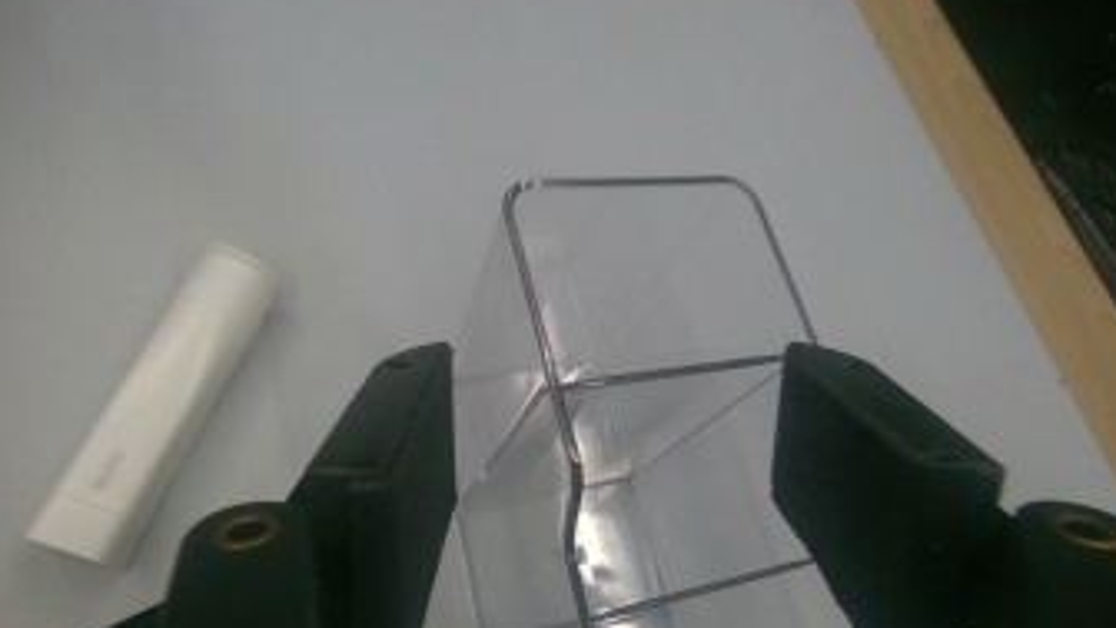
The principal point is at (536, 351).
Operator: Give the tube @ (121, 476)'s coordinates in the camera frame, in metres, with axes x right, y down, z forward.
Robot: (-0.103, 0.031, 0.177)
